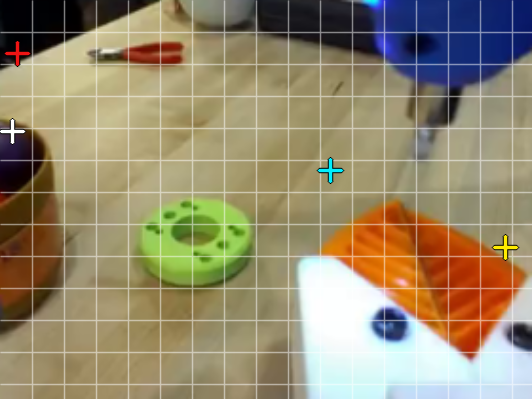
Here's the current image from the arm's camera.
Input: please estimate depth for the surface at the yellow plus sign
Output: It's 43.8 cm away.
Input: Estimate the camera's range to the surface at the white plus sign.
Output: 36.8 cm or so.
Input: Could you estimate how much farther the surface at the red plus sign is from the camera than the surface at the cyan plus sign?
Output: The surface at the red plus sign sits 219.8 cm further back.
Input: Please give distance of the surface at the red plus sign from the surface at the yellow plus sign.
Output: It comes to 283.9 cm.
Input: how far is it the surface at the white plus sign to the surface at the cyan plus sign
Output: The distance is about 28.9 cm.
